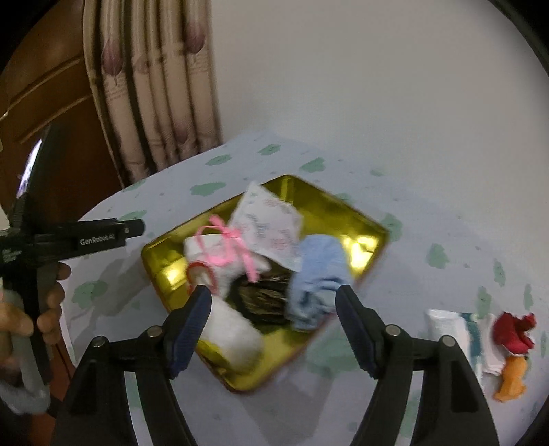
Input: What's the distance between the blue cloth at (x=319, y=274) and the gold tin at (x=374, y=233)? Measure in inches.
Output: roughly 4.7 inches
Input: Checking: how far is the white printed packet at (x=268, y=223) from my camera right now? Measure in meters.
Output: Around 0.224 meters.
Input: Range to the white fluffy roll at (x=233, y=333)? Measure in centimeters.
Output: Roughly 14.6 centimeters.
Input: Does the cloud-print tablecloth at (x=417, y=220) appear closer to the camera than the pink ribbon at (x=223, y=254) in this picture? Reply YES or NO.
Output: NO
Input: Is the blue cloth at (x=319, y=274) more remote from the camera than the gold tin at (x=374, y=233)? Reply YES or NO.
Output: NO
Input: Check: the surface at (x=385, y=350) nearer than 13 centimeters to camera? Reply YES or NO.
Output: YES
